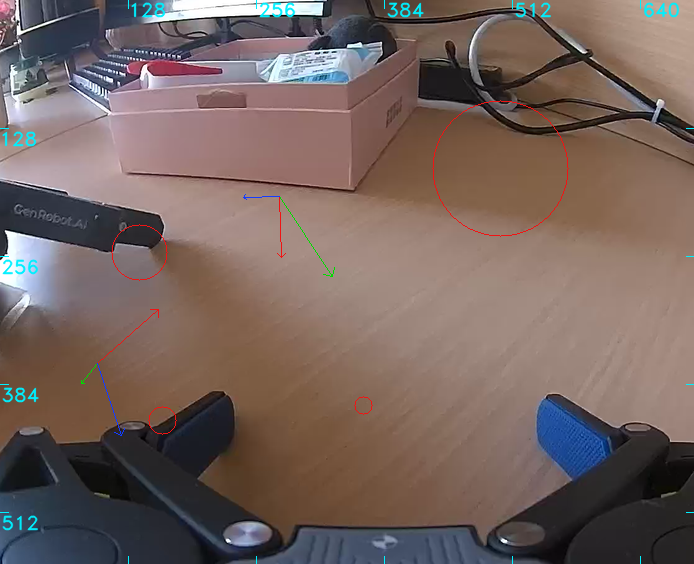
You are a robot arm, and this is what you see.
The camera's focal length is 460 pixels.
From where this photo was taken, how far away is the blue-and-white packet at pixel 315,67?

Around 30.9 centimeters

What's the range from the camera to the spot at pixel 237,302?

Around 20.9 centimeters

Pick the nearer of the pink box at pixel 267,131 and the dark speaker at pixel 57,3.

The pink box

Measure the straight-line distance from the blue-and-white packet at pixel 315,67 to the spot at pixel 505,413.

Around 26.7 centimeters

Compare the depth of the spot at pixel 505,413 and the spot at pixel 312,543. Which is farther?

The spot at pixel 505,413

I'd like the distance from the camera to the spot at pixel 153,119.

Around 29.3 centimeters

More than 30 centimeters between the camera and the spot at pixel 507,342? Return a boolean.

False

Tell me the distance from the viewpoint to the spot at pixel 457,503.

Around 12.8 centimeters

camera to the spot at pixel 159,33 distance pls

Around 81.3 centimeters

